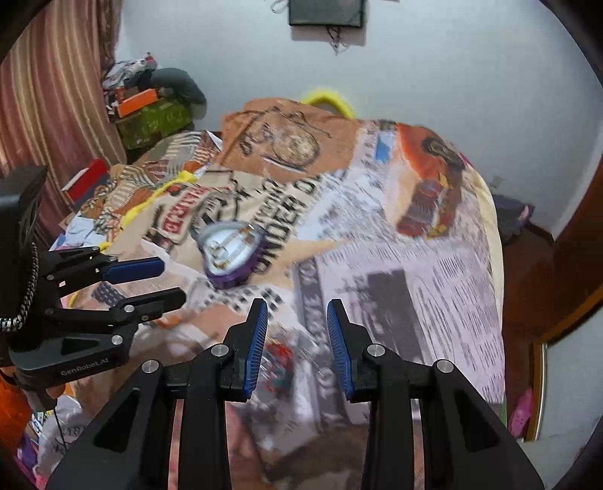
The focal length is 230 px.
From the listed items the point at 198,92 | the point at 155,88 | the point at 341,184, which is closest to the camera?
the point at 341,184

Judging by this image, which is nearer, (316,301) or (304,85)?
(316,301)

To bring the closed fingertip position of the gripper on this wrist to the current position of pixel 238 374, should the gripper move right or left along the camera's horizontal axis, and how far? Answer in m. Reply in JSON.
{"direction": "left", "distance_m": 0.019}

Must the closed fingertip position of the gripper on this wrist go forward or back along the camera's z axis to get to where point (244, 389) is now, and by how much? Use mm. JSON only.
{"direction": "back", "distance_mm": 66}

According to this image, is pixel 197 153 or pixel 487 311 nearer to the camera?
pixel 487 311

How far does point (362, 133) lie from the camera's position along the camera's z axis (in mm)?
653

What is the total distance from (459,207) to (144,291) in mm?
606

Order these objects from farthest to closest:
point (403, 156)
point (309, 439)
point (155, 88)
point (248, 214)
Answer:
1. point (155, 88)
2. point (403, 156)
3. point (248, 214)
4. point (309, 439)

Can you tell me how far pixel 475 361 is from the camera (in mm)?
183

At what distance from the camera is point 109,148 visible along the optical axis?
122.0cm

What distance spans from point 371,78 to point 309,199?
1097 mm

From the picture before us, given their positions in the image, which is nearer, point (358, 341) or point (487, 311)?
point (358, 341)

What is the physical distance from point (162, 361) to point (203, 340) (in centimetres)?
5.0

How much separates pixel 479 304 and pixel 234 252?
342mm

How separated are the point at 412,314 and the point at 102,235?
859mm

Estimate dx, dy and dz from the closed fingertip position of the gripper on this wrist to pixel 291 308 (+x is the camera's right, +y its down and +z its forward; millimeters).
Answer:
(-3, 24, 104)

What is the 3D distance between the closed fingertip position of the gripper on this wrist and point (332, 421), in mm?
109

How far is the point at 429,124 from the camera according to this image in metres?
1.033

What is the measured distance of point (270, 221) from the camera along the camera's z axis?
0.363 meters

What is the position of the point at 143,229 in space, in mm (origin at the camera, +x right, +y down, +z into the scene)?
(-286, -38, 378)

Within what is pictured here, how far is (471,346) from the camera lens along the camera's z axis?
0.196 meters

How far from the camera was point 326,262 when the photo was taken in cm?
26.9

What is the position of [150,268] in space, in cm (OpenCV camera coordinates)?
(-12.0, 1.6, 16.9)

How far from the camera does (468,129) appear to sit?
0.930m

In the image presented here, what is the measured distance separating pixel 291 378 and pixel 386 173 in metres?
0.421

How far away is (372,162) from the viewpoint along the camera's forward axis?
1.885ft

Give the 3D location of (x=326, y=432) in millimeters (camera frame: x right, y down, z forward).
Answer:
(26, 143, 140)
